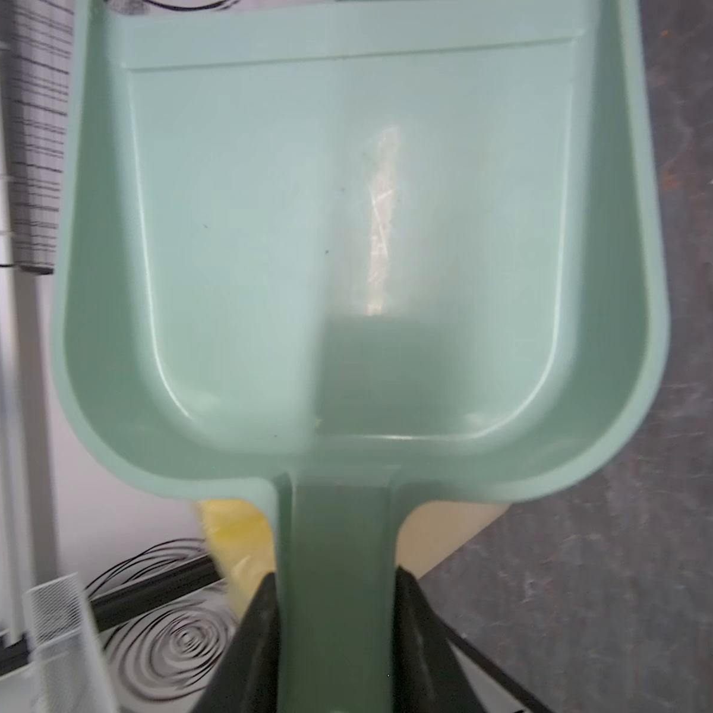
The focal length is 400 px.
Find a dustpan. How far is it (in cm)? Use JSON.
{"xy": [362, 313], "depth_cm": 12.2}
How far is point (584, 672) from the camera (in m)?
0.380
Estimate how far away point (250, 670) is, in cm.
6.6
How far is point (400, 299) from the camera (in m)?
0.121
